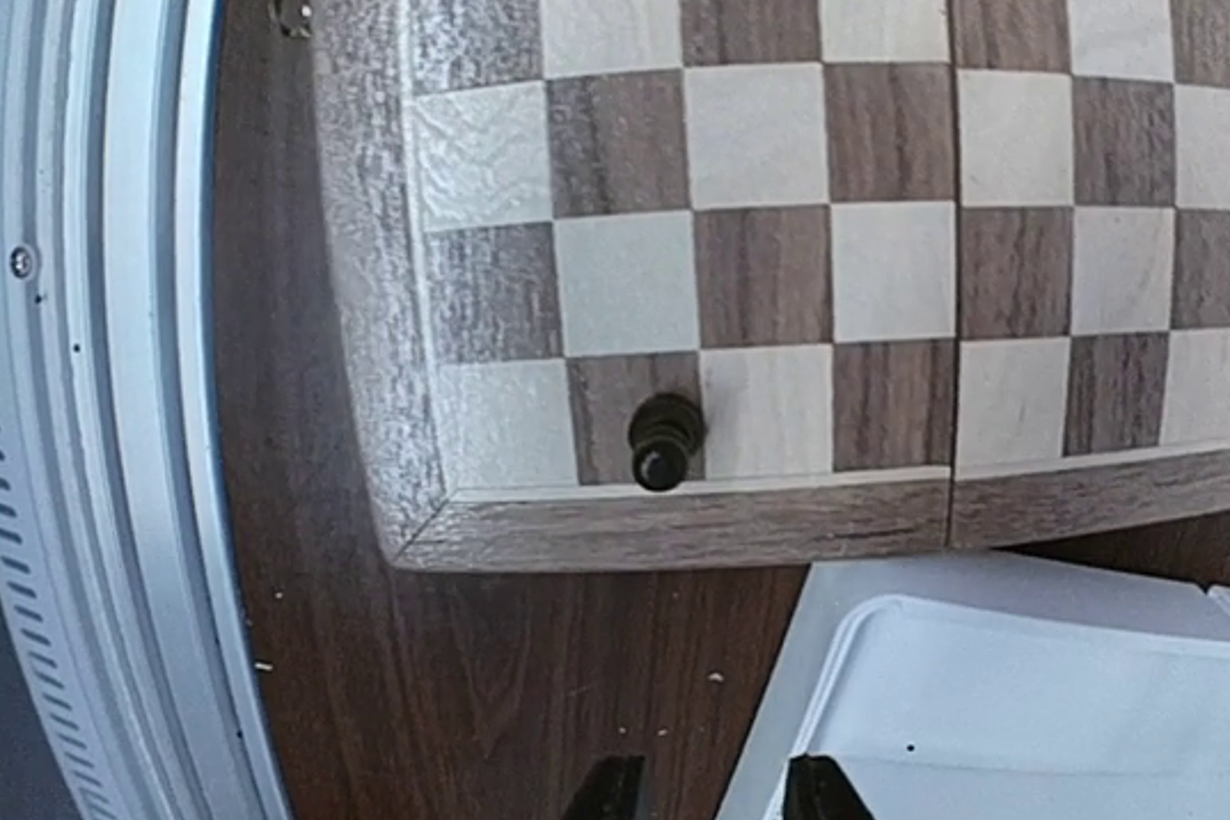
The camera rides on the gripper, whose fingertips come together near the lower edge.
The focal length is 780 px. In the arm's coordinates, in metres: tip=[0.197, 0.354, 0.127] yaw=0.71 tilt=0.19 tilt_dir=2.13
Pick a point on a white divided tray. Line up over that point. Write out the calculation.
White divided tray: at (990, 692)
Going straight down, the gripper lands at: (702, 524)
Error right in the image ≈ 0.090 m
Error up in the image ≈ -0.075 m
Image right, in the arm's axes = (cos(yaw), sin(yaw)) = (cos(0.71), sin(0.71)) = (0.758, 0.652)
Image up, in the arm's axes = (-sin(yaw), cos(yaw)) = (-0.652, 0.758)
Move = error right × image right + error up × image up = 0.090 × (0.758, 0.652) + (-0.075) × (-0.652, 0.758) = (0.117, 0.002) m
New position = tip + move = (0.197, 0.354) + (0.117, 0.002) = (0.314, 0.356) m
Length of the move = √(0.117² + 0.002²) = 0.117 m
Lined up to begin with (within 0.02 m)? 0.117 ≥ 0.02, so no
